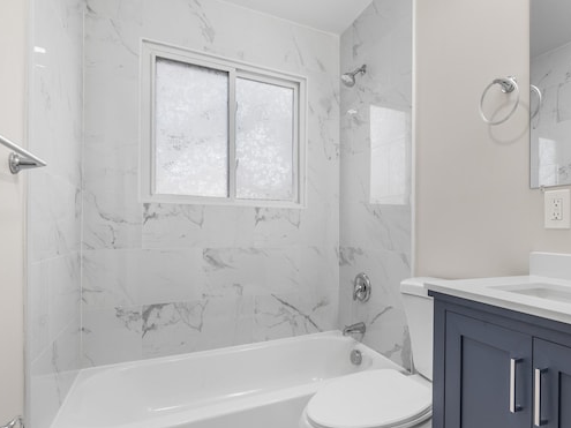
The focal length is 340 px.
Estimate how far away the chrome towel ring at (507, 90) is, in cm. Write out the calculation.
Edge pixels: (498, 77), (498, 125)
Real span ≈ 18.7 cm
Span in pixels = 125 − 77 = 48 px
Depth = focal length × real span / span in pixels = 340 × 18.7 / 48 = 132.5 cm
